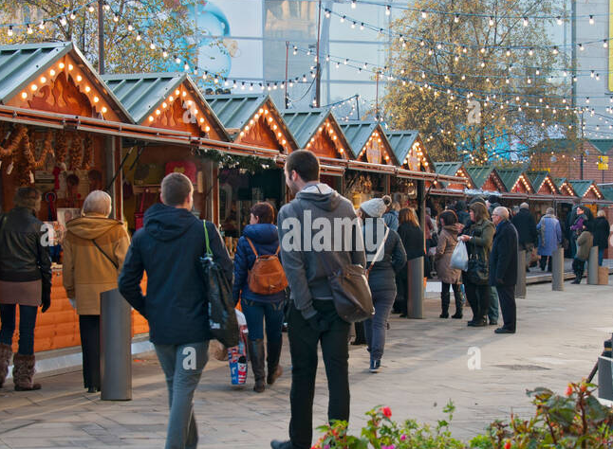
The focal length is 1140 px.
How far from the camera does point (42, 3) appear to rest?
23.8m

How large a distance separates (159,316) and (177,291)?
0.62ft

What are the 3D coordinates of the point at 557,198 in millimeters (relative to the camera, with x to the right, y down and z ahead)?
(8041, -834, 36346)

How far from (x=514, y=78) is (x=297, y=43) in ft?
34.4

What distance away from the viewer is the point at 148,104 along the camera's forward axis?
44.2ft

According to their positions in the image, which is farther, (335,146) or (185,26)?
(185,26)

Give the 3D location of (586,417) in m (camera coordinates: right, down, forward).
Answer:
(0.93, 0.64, 3.71)

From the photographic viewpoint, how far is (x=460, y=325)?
1733 centimetres

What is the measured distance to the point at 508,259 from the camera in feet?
50.1

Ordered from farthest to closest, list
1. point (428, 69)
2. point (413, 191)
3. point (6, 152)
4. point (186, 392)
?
point (428, 69)
point (413, 191)
point (6, 152)
point (186, 392)

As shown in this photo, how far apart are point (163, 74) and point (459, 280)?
6136 millimetres

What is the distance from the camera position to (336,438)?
12.3 ft

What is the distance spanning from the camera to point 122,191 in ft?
47.1

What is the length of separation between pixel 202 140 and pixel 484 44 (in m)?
27.0

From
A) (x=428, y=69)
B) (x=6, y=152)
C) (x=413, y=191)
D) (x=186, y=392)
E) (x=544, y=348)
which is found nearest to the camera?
(x=186, y=392)

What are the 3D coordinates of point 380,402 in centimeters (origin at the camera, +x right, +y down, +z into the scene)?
(64, 154, 977)

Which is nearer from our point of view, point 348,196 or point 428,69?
point 348,196

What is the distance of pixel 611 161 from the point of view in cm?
5897

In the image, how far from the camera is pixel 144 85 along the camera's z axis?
1419 cm

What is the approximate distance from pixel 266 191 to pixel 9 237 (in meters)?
8.14

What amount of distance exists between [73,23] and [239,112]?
8.42m

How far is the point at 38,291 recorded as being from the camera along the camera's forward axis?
10.3 metres

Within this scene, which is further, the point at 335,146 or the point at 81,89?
the point at 335,146
